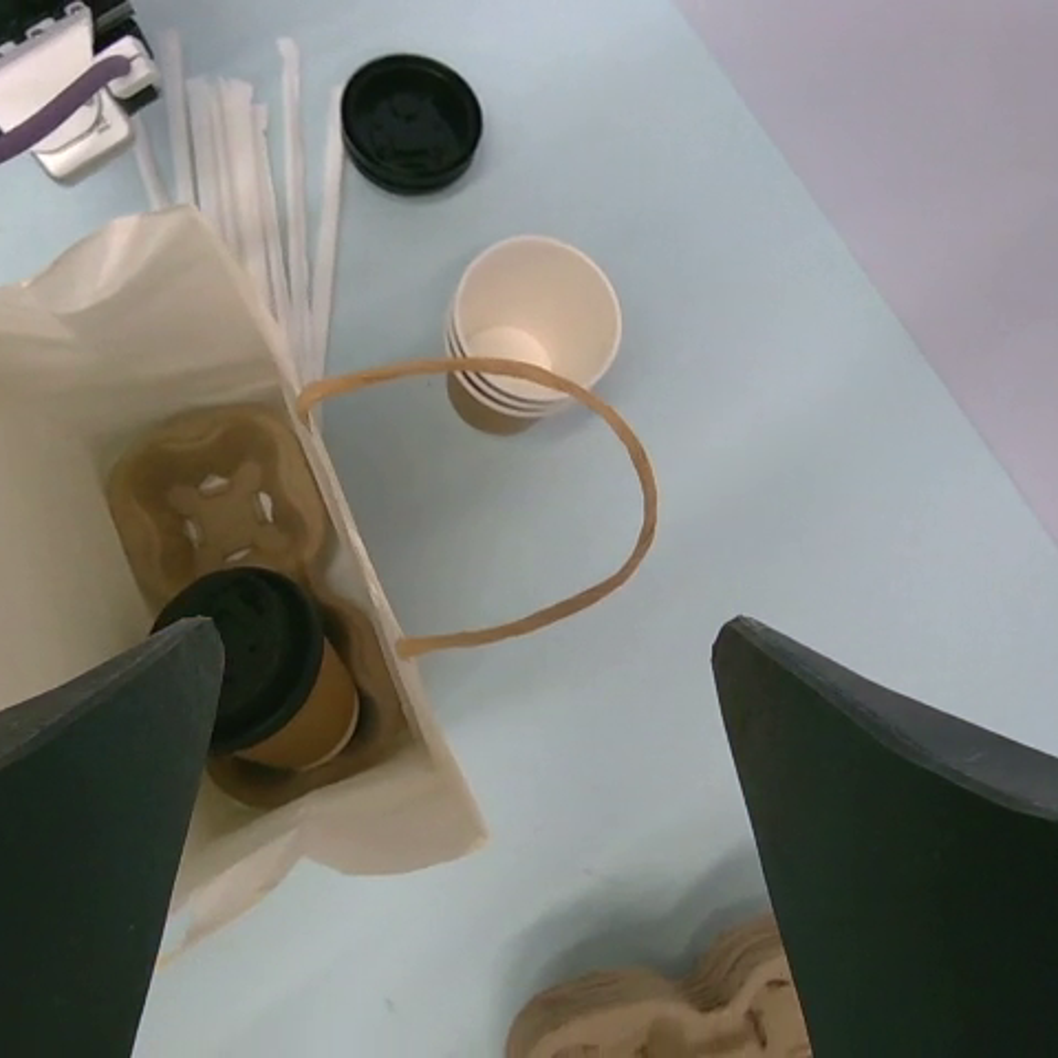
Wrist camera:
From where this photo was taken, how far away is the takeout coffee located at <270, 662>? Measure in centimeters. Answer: 38.3 centimeters or so.
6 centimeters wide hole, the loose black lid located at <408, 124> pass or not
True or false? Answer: false
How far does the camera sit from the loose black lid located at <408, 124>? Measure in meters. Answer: About 0.561 meters from the camera.
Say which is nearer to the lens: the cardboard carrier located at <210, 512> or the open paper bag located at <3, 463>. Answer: The open paper bag, I think.
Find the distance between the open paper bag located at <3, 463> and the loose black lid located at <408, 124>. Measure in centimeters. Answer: I'd say 36.0 centimeters.
